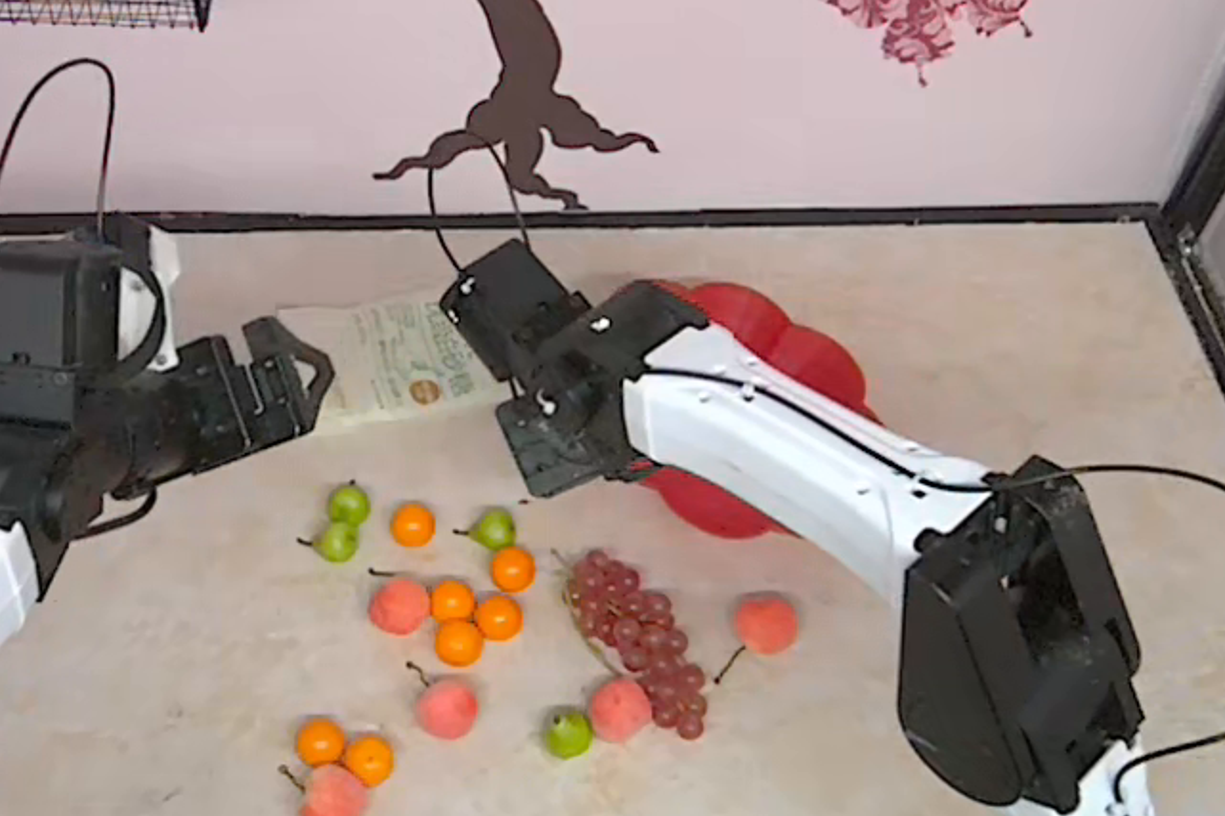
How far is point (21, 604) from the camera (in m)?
0.56
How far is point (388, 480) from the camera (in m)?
1.06
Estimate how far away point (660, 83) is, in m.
1.19
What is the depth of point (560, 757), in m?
0.92
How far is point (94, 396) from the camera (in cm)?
67.4
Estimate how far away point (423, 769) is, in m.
0.92
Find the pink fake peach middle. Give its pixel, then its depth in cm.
(446, 708), 90.6 cm
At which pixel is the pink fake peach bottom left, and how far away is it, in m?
(333, 801), 0.867 m
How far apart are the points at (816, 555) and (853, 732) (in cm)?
13.9
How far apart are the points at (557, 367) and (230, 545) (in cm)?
40.4
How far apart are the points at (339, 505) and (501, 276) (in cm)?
31.1
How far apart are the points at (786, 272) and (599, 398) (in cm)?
53.7
